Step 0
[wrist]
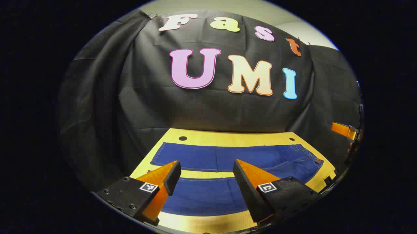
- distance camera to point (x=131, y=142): 62.9 cm
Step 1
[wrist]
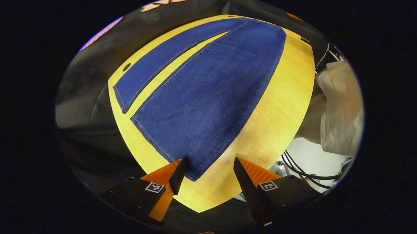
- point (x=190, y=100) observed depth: 19.8 cm
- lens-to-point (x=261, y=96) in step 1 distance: 18.0 cm
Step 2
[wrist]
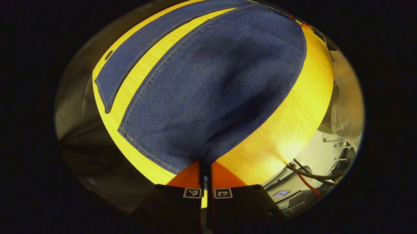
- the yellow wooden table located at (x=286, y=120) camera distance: 12.4 cm
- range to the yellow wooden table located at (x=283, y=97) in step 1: 17.2 cm
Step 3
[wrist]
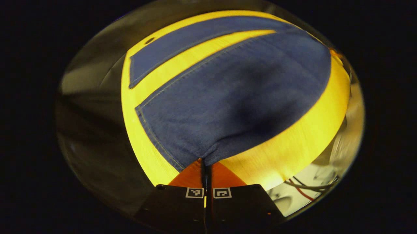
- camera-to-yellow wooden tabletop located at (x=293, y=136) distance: 12.3 cm
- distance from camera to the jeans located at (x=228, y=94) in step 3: 14.7 cm
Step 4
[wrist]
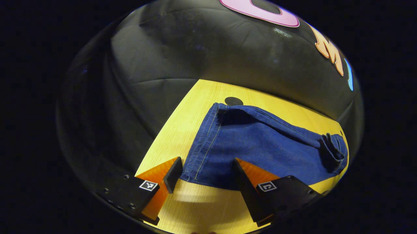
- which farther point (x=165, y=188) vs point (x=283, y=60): point (x=283, y=60)
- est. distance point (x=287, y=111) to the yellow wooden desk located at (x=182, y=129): 22.5 cm
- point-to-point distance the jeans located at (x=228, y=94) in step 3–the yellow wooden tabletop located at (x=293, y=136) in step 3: 13.1 cm
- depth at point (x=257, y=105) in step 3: 13.6 cm
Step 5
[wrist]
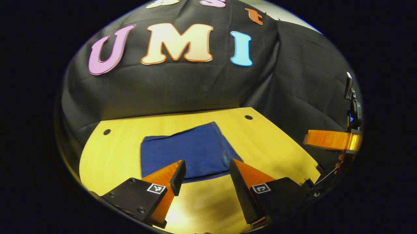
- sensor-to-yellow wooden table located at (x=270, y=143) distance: 40.4 cm
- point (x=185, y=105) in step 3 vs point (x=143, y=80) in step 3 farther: point (x=143, y=80) in step 3
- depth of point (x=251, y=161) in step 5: 31.1 cm
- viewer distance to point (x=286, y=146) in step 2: 12.9 cm
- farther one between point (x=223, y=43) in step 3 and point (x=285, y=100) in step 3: point (x=223, y=43) in step 3
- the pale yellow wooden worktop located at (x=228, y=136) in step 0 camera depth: 64.7 cm
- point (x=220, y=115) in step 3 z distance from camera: 14.6 cm
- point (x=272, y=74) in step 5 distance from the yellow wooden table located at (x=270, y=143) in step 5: 54.4 cm
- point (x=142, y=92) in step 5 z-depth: 35.2 cm
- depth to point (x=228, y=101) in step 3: 14.6 cm
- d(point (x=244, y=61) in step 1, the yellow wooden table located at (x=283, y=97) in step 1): 12.6 cm
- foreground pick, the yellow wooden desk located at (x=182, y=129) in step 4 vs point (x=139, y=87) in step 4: the yellow wooden desk located at (x=182, y=129) in step 4
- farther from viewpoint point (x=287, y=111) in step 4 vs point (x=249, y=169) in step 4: point (x=287, y=111) in step 4
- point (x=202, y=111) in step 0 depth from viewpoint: 62.2 cm
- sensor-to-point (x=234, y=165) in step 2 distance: 14.1 cm
